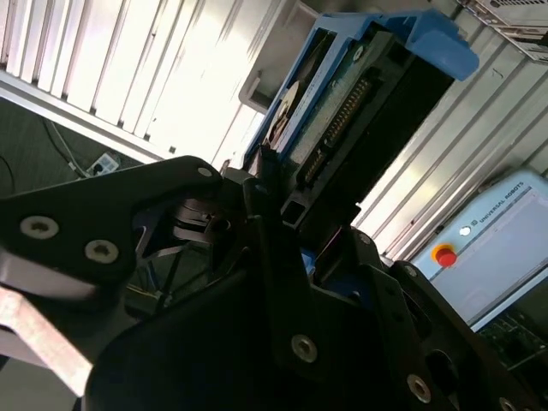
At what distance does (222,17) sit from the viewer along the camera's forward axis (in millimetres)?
420

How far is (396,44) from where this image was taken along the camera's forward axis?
0.10m

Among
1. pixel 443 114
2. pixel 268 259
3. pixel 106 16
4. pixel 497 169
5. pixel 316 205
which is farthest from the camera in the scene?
pixel 497 169

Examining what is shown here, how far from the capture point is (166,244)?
107mm

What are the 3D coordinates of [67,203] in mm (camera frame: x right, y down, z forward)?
(-45, 0, 74)

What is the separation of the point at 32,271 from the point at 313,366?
54 mm

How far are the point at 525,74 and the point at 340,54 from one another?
463mm

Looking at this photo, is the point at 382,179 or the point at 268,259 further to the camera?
the point at 382,179

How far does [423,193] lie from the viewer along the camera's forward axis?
0.54 m

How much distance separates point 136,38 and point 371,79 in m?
0.42

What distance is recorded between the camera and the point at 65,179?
143.7cm

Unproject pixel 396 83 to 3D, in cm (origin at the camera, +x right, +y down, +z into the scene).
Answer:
(3.6, -3.5, 9.9)

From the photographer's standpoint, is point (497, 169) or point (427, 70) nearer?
point (427, 70)

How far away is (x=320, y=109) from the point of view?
0.14m

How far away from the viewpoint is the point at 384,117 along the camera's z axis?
103 mm

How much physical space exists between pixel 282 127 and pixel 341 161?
0.264 feet

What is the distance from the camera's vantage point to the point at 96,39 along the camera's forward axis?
43.2 centimetres
